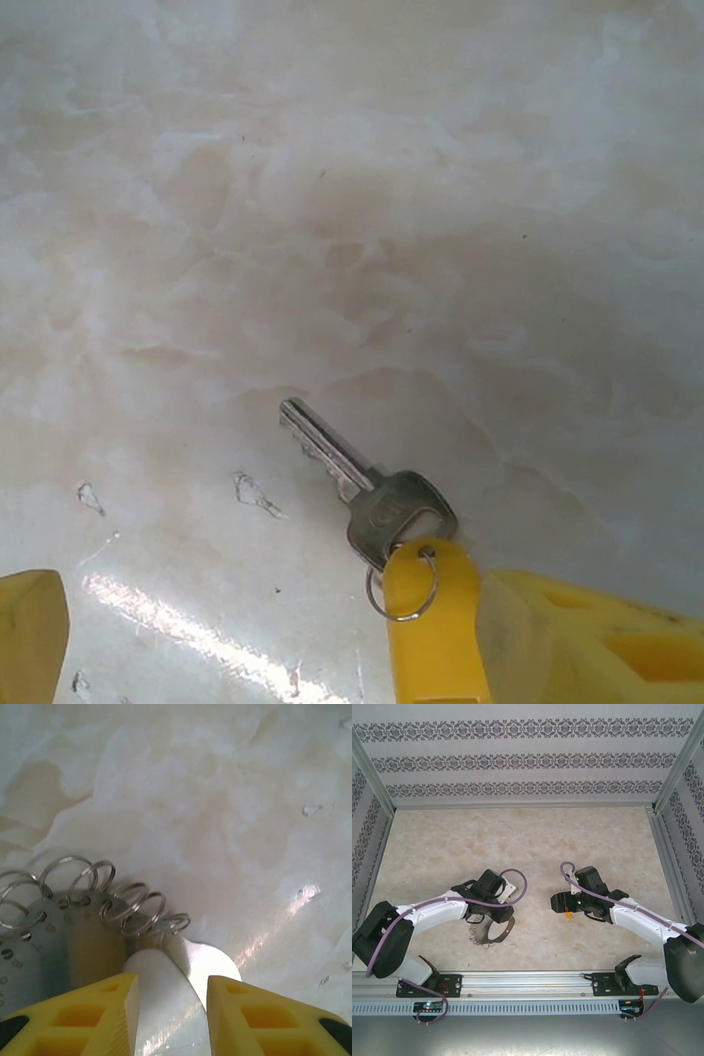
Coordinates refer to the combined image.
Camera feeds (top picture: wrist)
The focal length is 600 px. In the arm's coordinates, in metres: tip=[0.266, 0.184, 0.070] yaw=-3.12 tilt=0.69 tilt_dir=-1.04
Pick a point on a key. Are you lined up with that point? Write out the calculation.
Key: at (396, 511)
Spot straight below the gripper: (358, 546)
Gap right in the picture: about 0.009 m
Gap up in the picture: about 0.008 m
Picture right, in the arm's axes = (cos(yaw), sin(yaw)) = (cos(-3.12), sin(-3.12)) = (-1.000, -0.022)
Picture up, in the arm's axes = (-sin(yaw), cos(yaw)) = (0.022, -1.000)
Move = gap right * picture right + gap up * picture up = 0.009 * (-1.000, -0.022) + 0.008 * (0.022, -1.000) = (-0.009, -0.008) m
New position = tip + move = (0.266, 0.184) + (-0.009, -0.008) = (0.257, 0.176) m
Length of the move = sqrt((-0.009)^2 + (-0.008)^2) = 0.012 m
Lined up (within 0.02 m)? 0.012 < 0.02, so yes
